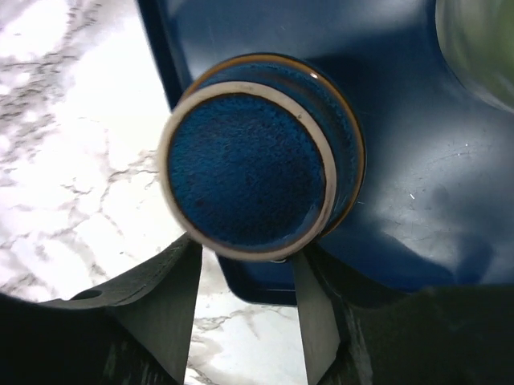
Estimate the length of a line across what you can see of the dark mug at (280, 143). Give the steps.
Physical span ≈ 6.5 cm
Edges: (171, 209), (347, 104)
Apparent span = √((347 - 171)² + (209 - 104)²) = 205 px
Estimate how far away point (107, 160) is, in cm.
20.4
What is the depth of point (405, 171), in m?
0.146
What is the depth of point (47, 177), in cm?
22.9
